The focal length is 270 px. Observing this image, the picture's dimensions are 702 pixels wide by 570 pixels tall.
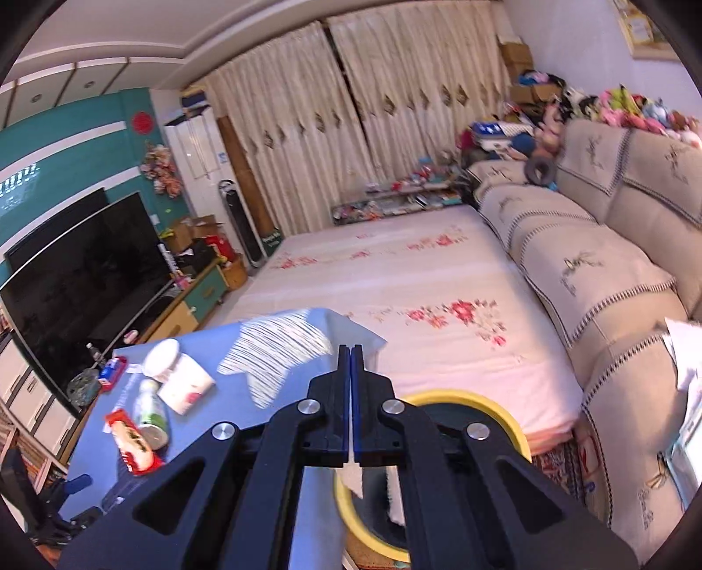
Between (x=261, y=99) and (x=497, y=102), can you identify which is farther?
(x=261, y=99)

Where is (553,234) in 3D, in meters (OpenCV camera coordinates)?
(0.868, -0.225, 0.887)

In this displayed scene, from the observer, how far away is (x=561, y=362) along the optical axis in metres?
0.705

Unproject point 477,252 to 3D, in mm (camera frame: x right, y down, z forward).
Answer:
(765, -207, 1463)

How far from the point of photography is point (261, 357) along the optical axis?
40.5 centimetres

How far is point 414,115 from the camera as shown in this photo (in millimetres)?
2149

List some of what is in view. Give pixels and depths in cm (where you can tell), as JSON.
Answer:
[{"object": "floral-sheeted bed", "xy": [417, 298], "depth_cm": 127.0}, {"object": "white tissue", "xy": [353, 480]}, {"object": "yellow-rimmed bin", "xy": [461, 399], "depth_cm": 31.0}]

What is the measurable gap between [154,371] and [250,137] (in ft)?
9.050

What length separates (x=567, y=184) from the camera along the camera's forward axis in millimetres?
1195

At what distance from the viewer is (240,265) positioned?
243.7 cm

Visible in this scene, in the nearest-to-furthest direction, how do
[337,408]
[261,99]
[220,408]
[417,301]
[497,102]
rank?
[337,408], [220,408], [417,301], [497,102], [261,99]

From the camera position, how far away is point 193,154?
2.058 meters

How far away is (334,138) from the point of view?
2399 millimetres

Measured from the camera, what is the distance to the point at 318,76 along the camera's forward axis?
2.007 metres

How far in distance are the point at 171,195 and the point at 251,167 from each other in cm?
92.7

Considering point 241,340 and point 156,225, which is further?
point 156,225

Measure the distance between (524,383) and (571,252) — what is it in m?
0.520

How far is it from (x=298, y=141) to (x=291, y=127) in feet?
0.554
